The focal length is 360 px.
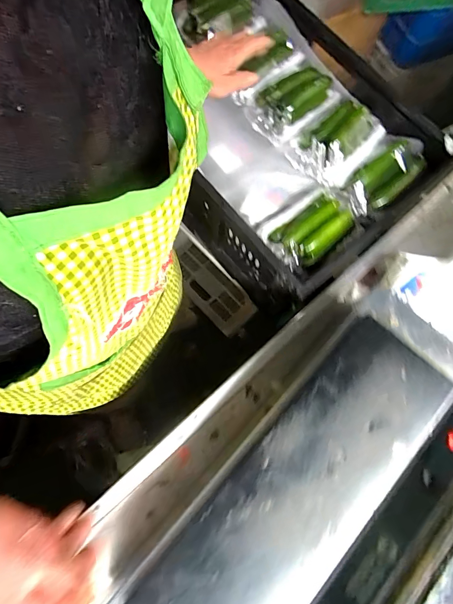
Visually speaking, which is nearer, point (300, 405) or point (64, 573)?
point (64, 573)

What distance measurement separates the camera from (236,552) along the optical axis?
0.340 meters

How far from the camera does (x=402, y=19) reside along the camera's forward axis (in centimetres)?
121.3

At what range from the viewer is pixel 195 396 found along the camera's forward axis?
1.259m

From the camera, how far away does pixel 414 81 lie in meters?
1.417

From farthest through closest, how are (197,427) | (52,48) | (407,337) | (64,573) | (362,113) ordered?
(362,113), (197,427), (407,337), (64,573), (52,48)

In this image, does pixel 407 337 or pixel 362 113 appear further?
pixel 362 113

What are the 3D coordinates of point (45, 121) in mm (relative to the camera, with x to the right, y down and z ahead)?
(-86, -86, 170)

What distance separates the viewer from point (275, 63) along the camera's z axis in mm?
665

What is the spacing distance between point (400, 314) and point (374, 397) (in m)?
0.112

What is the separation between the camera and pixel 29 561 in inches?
10.83

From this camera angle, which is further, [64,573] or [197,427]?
[197,427]

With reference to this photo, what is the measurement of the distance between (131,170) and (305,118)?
553 mm

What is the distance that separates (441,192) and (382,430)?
410 millimetres

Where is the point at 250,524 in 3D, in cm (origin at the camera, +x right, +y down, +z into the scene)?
(2.3, 21.7, 34.7)

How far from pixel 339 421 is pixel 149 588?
24.0 cm

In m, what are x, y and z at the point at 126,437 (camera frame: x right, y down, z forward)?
(-0.329, 0.446, 1.172)

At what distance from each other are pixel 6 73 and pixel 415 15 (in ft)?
4.918

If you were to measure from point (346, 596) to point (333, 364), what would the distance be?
217 millimetres

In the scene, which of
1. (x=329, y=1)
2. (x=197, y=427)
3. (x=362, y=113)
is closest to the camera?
(x=197, y=427)

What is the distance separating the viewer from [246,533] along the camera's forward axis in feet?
1.133

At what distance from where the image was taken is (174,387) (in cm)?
126.4

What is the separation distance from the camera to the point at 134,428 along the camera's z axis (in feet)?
3.897
